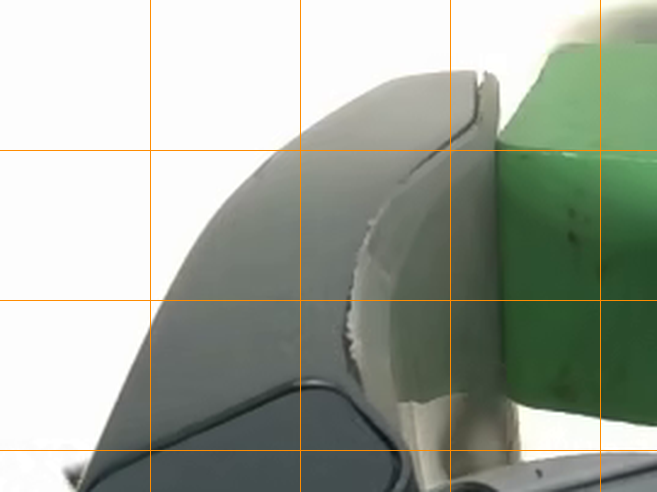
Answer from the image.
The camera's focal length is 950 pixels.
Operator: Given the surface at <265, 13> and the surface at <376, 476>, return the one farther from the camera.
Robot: the surface at <265, 13>
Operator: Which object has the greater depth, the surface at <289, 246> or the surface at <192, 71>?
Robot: the surface at <192, 71>
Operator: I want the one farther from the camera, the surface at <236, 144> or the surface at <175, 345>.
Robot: the surface at <236, 144>
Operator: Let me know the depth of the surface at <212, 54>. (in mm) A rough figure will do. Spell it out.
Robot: two hundred twenty-six millimetres
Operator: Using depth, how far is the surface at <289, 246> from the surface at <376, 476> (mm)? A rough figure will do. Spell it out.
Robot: twenty-eight millimetres
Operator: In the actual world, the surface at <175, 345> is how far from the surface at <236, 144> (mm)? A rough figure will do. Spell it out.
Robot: one hundred fifty-six millimetres
